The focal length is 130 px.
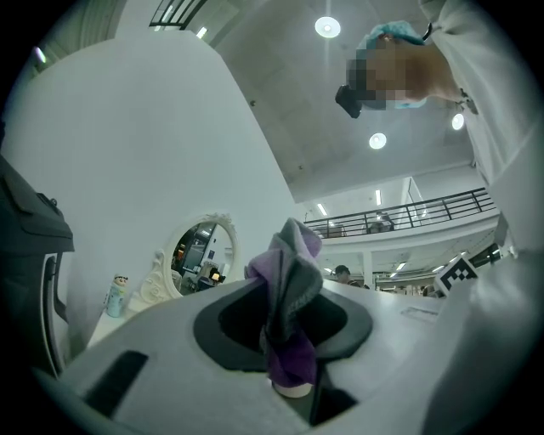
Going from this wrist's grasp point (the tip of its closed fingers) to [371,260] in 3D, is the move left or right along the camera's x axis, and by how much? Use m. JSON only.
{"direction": "right", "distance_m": 2.668}

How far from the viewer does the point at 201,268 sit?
83.3cm

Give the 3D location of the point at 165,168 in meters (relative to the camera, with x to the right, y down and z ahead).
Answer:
(-0.729, -0.313, 0.670)

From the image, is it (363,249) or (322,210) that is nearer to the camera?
(363,249)

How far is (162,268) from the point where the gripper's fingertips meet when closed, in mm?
870

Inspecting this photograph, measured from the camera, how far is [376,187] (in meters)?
4.211

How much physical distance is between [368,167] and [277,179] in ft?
14.396

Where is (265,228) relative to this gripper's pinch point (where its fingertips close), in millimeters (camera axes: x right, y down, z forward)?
(-116, 89, 1269)

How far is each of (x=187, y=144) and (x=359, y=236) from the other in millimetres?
4395

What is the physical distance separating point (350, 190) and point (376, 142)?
213.3 centimetres

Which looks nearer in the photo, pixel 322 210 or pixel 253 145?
pixel 253 145

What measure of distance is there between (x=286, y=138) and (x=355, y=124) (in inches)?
97.61

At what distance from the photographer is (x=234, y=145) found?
1204 millimetres

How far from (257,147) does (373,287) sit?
13.367ft

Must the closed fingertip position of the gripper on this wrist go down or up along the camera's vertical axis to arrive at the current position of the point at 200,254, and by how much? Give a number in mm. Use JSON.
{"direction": "down", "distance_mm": 231}

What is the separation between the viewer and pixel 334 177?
4.939 m

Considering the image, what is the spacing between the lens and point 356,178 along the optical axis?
14.808ft

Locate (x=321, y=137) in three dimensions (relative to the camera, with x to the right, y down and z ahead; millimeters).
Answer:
(1638, -2804, 4021)

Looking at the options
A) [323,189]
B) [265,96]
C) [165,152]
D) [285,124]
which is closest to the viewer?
[165,152]

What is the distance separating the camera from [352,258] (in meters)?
3.720

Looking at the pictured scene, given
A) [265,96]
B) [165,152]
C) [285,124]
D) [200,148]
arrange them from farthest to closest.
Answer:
[285,124] → [265,96] → [200,148] → [165,152]

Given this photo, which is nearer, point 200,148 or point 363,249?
point 200,148

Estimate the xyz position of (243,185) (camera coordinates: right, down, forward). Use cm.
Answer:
(-31.6, -29.8, 122.6)

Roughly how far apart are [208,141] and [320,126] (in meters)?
4.252

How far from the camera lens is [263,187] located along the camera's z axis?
1.472 metres

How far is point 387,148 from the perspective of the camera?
10.796 ft

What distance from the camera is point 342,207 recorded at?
5.145 m
